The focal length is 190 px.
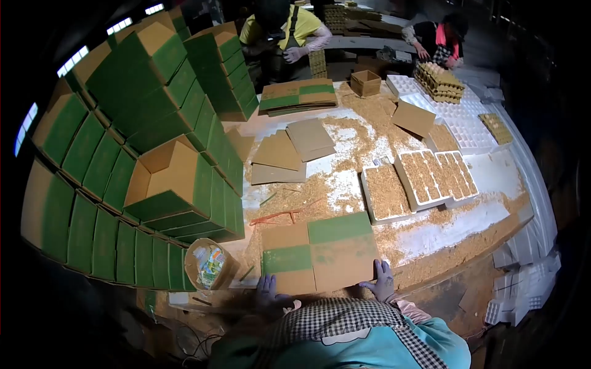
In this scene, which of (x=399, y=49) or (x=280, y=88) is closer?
(x=280, y=88)

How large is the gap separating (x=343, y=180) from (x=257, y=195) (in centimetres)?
38.7

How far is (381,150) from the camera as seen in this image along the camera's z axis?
34.50 inches

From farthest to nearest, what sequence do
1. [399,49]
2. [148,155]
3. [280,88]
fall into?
[399,49] > [280,88] > [148,155]

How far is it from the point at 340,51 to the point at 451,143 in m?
2.760

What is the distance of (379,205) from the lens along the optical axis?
67.1 cm

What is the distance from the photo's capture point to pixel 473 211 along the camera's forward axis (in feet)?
2.125

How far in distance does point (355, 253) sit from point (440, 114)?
38.02 inches

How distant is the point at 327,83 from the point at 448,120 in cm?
80.8

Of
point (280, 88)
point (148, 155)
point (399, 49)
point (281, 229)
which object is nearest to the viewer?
point (148, 155)

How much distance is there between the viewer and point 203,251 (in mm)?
676

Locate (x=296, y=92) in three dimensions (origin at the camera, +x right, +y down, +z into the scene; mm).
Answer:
(-42, -557, 1084)

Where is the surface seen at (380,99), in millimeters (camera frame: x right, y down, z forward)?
(496, -535, 1066)

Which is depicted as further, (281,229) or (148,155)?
(281,229)

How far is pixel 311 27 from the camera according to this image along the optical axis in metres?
0.833

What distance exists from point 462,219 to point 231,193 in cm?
105.5

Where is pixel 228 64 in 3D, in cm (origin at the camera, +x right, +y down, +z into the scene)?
(-38.7, -60.3, 78.0)

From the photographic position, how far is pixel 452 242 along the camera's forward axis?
60.9cm

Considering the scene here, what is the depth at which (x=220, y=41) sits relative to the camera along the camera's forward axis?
0.660 m

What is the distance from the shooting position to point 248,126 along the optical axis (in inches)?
42.25

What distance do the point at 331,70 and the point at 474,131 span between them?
2.525 meters

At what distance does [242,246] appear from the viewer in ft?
2.374
